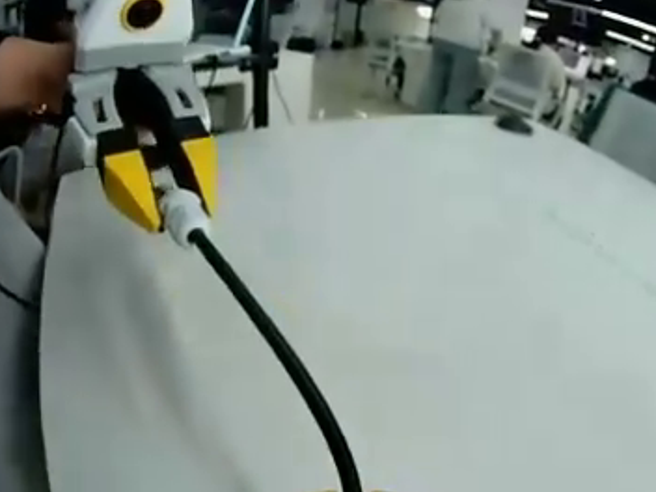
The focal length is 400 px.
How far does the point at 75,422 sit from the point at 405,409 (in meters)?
0.206

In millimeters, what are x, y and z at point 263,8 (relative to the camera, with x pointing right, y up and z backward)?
(-128, 481, -682)

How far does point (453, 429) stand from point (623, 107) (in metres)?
1.125

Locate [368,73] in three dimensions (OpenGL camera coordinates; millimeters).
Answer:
(486, 2196, -4650)

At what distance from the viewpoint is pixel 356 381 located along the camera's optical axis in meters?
0.235

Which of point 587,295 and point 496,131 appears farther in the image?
point 496,131

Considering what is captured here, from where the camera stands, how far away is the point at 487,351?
0.261 meters

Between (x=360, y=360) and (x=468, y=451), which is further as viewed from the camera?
(x=360, y=360)

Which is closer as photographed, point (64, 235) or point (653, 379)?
point (653, 379)

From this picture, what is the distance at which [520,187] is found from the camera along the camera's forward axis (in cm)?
54.4

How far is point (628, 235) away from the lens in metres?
0.462

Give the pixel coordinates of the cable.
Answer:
[286, 362]

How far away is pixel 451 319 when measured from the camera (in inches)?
11.34

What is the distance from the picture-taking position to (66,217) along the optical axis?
40.4cm

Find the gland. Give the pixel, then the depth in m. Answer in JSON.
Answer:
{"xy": [179, 220], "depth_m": 0.174}

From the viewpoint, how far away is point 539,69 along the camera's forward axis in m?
2.555

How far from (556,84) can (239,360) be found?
11.351 feet

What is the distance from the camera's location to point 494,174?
580mm

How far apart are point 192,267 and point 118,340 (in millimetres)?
96
